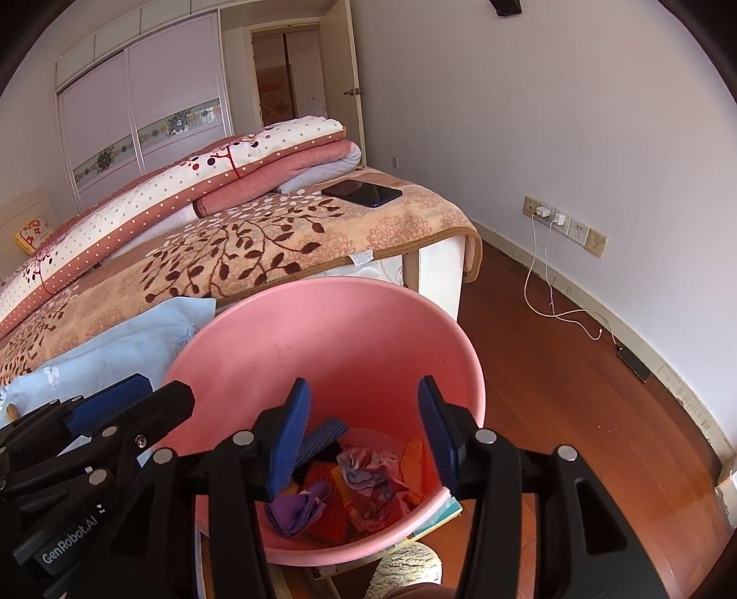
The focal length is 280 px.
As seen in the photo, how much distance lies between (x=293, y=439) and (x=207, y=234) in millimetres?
450

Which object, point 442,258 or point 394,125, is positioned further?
point 394,125

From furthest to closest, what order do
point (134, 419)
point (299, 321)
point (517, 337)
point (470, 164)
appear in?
1. point (470, 164)
2. point (517, 337)
3. point (299, 321)
4. point (134, 419)

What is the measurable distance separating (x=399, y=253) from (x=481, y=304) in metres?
0.69

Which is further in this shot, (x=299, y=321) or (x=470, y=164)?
(x=470, y=164)

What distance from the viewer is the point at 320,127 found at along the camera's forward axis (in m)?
0.49

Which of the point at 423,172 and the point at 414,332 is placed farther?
the point at 423,172

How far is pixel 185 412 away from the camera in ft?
0.34

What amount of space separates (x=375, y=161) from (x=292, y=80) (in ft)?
5.55

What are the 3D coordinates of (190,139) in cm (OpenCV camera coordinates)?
(-149.2, -147.2, 172.8)

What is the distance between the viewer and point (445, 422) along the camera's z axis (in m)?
0.08

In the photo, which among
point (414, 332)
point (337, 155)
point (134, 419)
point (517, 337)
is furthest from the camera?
point (517, 337)

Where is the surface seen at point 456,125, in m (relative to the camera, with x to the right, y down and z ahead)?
(0.484, -1.001, 1.221)

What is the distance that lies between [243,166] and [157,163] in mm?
2233

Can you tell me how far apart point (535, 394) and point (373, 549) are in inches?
30.32

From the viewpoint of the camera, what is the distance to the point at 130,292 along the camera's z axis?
13.33 inches

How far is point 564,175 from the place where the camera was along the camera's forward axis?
2.618ft

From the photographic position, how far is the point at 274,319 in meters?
0.26

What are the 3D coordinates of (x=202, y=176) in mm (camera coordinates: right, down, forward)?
(-325, -271, 449)

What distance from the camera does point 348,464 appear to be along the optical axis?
249 millimetres

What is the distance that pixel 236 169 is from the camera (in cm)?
47.5

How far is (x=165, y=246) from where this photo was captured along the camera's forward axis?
42.3cm

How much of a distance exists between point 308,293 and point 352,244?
166 mm
